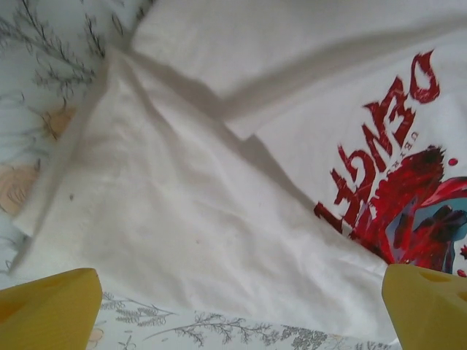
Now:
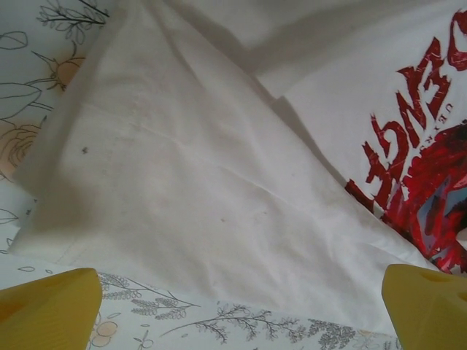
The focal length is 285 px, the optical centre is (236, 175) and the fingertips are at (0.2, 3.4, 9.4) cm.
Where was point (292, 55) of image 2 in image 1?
[260, 102]
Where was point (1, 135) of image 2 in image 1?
[1, 176]
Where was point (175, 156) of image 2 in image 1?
[151, 193]
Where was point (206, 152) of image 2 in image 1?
[180, 188]
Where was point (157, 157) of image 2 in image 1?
[136, 195]
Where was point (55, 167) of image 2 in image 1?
[47, 212]
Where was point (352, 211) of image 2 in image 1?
[318, 232]
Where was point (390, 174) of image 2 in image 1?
[358, 196]
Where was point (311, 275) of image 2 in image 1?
[282, 287]
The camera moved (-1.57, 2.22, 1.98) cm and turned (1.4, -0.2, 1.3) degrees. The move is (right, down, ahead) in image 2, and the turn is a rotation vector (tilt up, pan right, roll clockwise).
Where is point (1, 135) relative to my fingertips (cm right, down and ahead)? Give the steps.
Same point in image 1: (1, 176)
Lens distortion: small
Corrected for the turn = (1, 176) rotated by (-1.4, 0.2, -1.3) degrees = (3, 188)
Parallax in y = 188 − 135 = 53 px
Pixels from centre = 188 − 175 = 13 px
Depth = (focal length × move down − pixels from centre × move ahead) ÷ parallax = (285 × 2.22 − 13 × 1.98) ÷ 53 = (632.7 − 25.74) ÷ 53 = 606.96 ÷ 53 = 11.5 cm
Right of the camera = (x − centre x) × depth ÷ focal length = (1 − 236) × 11.5 ÷ 285 = -9.5 cm
Down from the camera = (y − centre y) × depth ÷ focal length = (135 − 175) × 11.5 ÷ 285 = -1.6 cm
From the fingertips = (right, down, depth) − fingertips = (-9.5, -1.6, 11.5) − (0.2, 3.4, 9.4) = (-9.7, -5.0, 2.1) cm
Between the fingers? no
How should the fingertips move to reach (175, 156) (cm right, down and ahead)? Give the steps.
Same point in image 1: (151, 193)
Lens distortion: small
Corrected for the turn = (151, 193) rotated by (-1.4, 0.2, -1.3) degrees = (152, 202)
Parallax in y = 202 − 156 = 46 px
Pixels from centre = 202 − 175 = 27 px
Depth = (focal length × move down − pixels from centre × move ahead) ÷ parallax = (285 × 2.22 − 27 × 1.98) ÷ 46 = (632.7 − 53.46) ÷ 46 = 579.24 ÷ 46 = 12.6 cm
Right of the camera = (x − centre x) × depth ÷ focal length = (175 − 236) × 12.6 ÷ 285 = -2.7 cm
Down from the camera = (y − centre y) × depth ÷ focal length = (156 − 175) × 12.6 ÷ 285 = -0.8 cm
From the fingertips = (right, down, depth) − fingertips = (-2.7, -0.8, 12.6) − (0.2, 3.4, 9.4) = (-2.9, -4.2, 3.2) cm
Between the fingers? no
